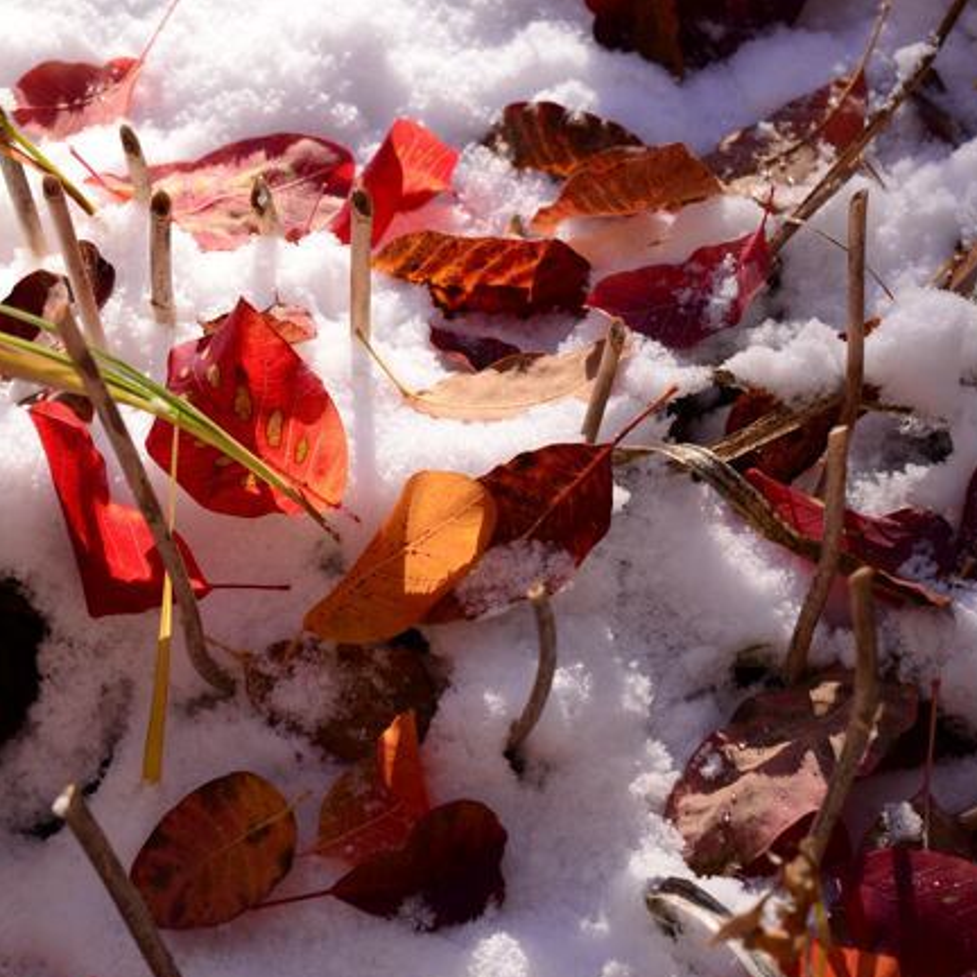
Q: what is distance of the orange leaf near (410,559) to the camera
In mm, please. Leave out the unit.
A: 666
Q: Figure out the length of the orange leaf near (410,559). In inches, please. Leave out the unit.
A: 2.2
